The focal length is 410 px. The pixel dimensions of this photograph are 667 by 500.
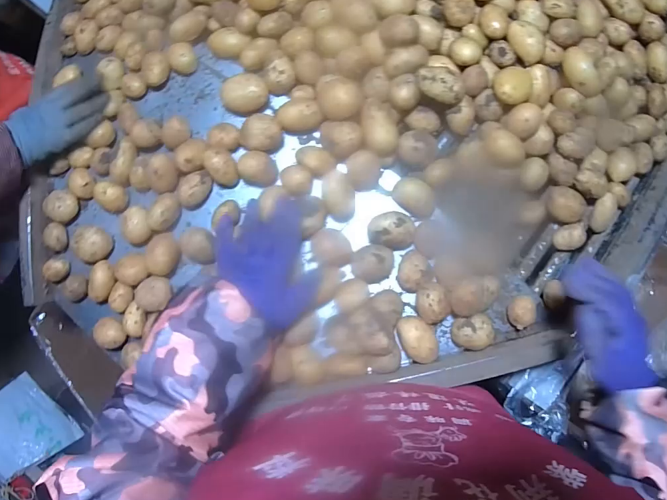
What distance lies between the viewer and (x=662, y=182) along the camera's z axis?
45.2 centimetres

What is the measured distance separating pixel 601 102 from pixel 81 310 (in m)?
0.80

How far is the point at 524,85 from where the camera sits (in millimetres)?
427

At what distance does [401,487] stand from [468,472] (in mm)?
42

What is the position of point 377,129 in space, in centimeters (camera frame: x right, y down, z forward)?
(4.9, -13.6, 44.7)

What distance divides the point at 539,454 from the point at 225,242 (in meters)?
0.38

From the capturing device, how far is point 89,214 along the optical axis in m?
0.53

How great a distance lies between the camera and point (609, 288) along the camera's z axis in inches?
12.90

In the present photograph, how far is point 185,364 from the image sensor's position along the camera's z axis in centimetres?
32.4

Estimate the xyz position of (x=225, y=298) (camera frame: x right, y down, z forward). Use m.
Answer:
(-0.098, 0.042, 0.360)

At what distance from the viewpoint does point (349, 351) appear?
0.47m

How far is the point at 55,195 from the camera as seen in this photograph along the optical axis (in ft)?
1.60

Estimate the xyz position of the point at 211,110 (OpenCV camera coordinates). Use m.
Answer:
(-0.165, -0.193, 0.520)

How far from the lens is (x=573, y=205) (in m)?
0.46

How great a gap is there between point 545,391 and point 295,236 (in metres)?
0.38

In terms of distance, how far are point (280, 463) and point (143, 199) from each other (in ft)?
1.43

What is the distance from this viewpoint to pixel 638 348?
0.30 m
